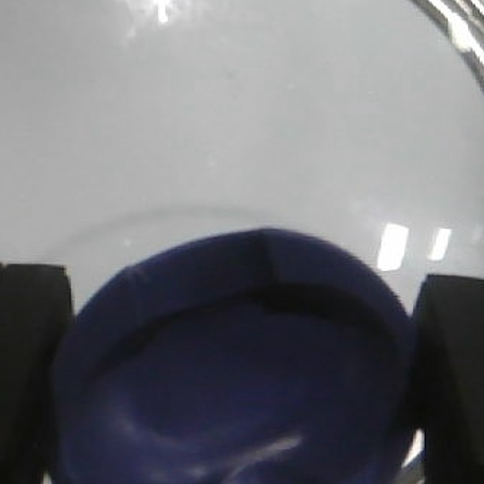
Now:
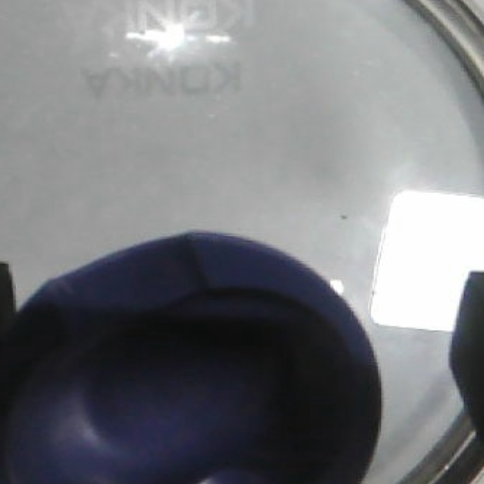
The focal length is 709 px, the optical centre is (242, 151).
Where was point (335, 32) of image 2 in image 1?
[346, 142]
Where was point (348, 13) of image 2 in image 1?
[354, 132]
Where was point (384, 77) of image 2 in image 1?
[373, 171]
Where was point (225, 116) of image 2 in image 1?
[278, 184]
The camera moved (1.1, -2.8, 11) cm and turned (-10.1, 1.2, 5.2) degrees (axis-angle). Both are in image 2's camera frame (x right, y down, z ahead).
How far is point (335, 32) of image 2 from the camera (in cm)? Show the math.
In image 1: (346, 142)
Lens distortion: small
Corrected for the turn = (346, 142) rotated by (10.1, -1.2, -5.2) degrees = (326, 7)
Disparity in y = 7 - 32 = -25 px
Pixels from centre = 7 - 151 = -144 px
Depth = (focal length * move down - pixels from centre * move ahead) / disparity = (709 * (-2.8) - (-144) * 11) / (-25) = (-1985.2 - (-1584)) / (-25) = -401.2 / (-25) = 16.0 cm
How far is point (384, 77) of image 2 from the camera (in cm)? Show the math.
In image 1: (373, 171)
Lens distortion: small
Corrected for the turn = (373, 171) rotated by (10.1, -1.2, -5.2) degrees = (355, 34)
Disparity in y = 34 - 77 = -43 px
Pixels from centre = 34 - 151 = -117 px
Depth = (focal length * move down - pixels from centre * move ahead) / disparity = (709 * (-2.8) - (-117) * 11) / (-43) = (-1985.2 - (-1287)) / (-43) = -698.2 / (-43) = 16.2 cm
